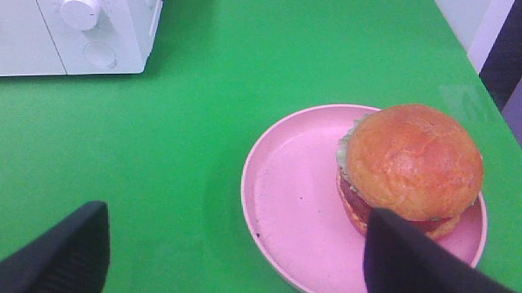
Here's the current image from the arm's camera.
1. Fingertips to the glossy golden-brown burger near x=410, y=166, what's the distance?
222mm.
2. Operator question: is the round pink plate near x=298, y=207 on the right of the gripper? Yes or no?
Yes.
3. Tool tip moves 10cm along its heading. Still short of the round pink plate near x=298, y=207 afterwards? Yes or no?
Yes.
